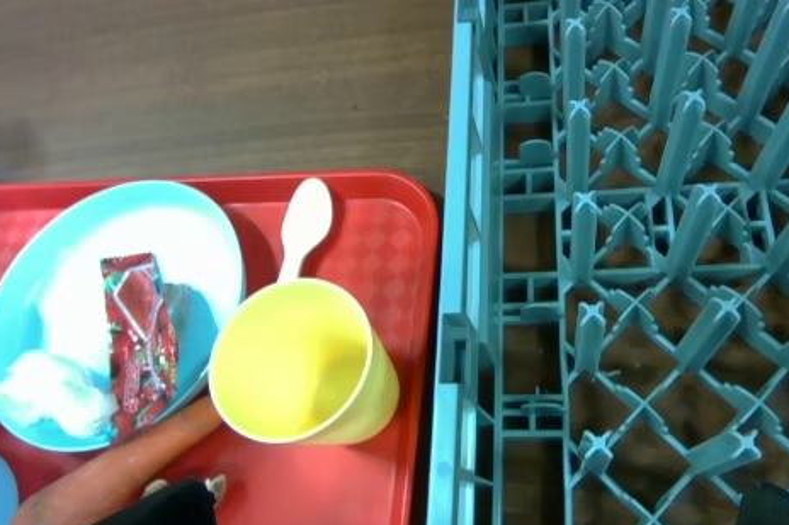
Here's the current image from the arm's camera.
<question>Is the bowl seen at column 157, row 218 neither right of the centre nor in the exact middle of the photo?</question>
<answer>yes</answer>
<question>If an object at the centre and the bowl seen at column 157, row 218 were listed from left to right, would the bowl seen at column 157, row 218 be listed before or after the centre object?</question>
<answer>before</answer>
